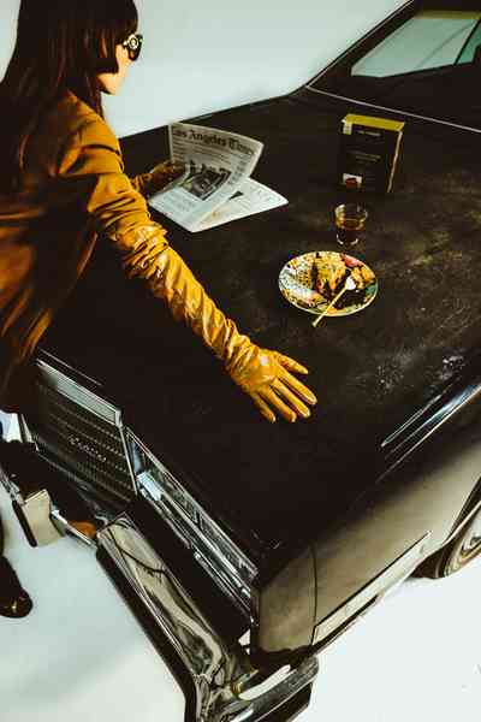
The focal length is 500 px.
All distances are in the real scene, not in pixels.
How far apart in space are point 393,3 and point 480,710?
331 cm

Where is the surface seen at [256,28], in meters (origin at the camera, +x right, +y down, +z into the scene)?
(0.08, -1.56, 2.37)

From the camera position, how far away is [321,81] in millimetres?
2240

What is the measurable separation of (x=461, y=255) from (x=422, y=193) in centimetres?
37

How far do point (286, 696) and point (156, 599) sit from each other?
322 millimetres

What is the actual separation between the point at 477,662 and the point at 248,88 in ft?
8.31

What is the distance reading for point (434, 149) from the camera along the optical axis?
5.90 feet

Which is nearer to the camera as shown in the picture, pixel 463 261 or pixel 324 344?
pixel 324 344

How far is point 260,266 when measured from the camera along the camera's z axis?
1317 millimetres

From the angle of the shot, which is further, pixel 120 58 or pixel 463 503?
pixel 463 503

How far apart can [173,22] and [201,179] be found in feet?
3.23

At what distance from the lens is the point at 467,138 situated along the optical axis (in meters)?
1.82

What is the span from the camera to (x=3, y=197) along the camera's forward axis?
3.41ft

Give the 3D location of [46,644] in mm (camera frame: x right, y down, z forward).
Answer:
(-536, 782, 1393)

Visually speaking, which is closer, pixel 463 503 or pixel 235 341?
pixel 235 341

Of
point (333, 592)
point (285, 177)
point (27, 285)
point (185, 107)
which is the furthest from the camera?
point (185, 107)

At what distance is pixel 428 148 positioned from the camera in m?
1.81

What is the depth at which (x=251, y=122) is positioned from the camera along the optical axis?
6.70 feet

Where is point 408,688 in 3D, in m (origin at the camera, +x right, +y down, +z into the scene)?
(0.43, 0.85, 1.30)

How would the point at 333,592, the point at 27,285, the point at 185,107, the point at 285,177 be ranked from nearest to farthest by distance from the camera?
the point at 333,592
the point at 27,285
the point at 285,177
the point at 185,107

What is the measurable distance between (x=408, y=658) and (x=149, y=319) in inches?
44.4

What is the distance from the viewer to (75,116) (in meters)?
0.94

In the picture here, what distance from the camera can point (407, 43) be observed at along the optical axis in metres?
3.22
